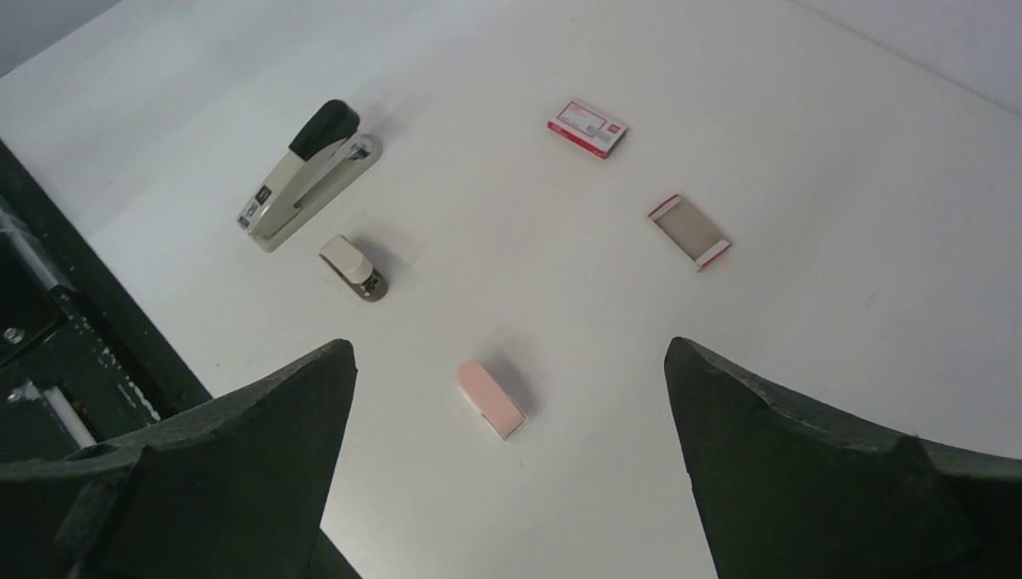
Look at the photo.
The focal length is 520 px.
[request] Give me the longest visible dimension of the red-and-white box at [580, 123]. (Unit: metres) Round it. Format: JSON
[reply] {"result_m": 0.06}
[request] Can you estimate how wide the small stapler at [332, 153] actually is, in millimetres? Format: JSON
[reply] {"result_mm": 58}
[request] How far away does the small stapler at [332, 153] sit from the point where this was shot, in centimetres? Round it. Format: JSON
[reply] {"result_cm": 47}
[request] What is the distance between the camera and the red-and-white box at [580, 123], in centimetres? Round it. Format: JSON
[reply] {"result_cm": 50}
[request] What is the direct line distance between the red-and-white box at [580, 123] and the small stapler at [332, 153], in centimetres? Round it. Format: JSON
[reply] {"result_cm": 23}
